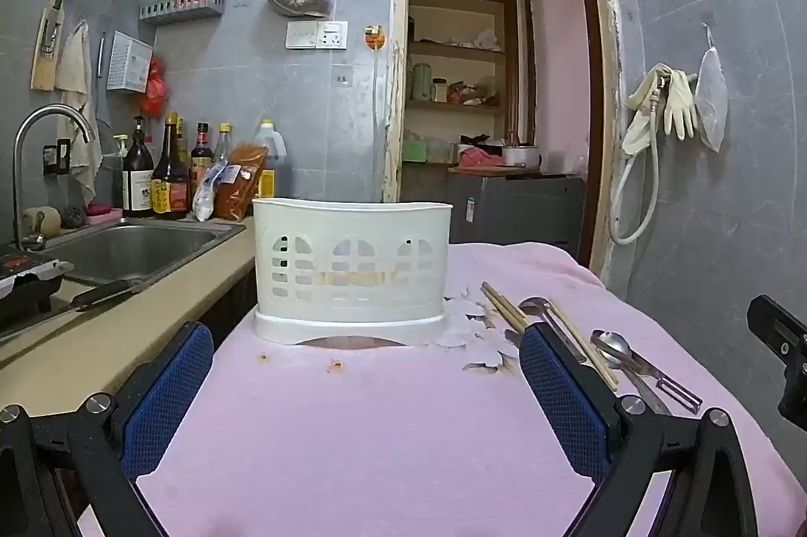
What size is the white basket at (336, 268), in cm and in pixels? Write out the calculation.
Real size ≈ 17.6 cm
Edges: (256, 270), (445, 275)
Size in pixels = sqrt((445 - 256)^2 + (275 - 270)^2) = 189 px
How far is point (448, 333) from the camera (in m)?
0.352
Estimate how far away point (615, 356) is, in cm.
27.1
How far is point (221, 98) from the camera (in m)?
0.963
